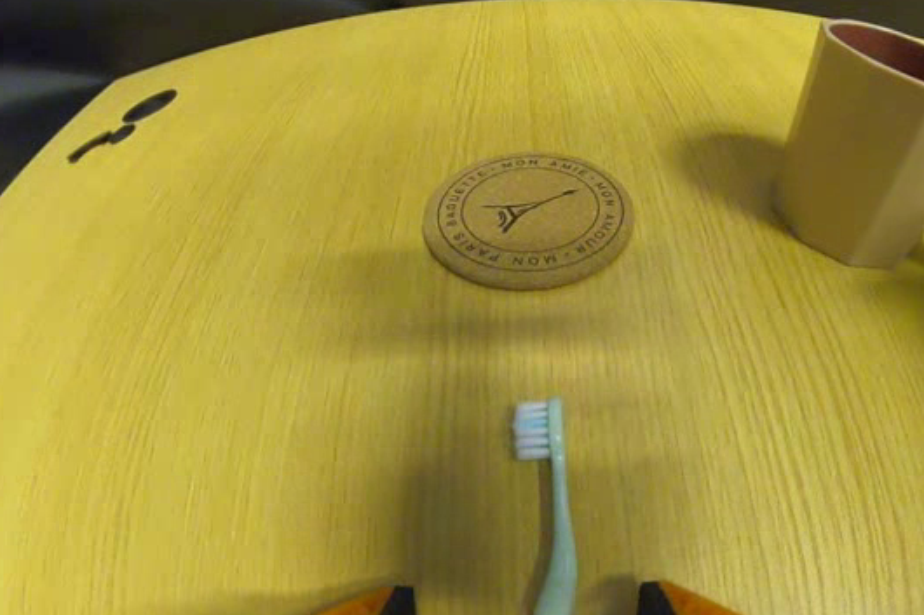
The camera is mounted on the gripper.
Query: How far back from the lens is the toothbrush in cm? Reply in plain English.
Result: About 17.2 cm from the camera.
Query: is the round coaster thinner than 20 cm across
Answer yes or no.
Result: yes
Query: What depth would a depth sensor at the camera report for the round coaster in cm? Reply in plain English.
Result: I'd estimate 23.5 cm.
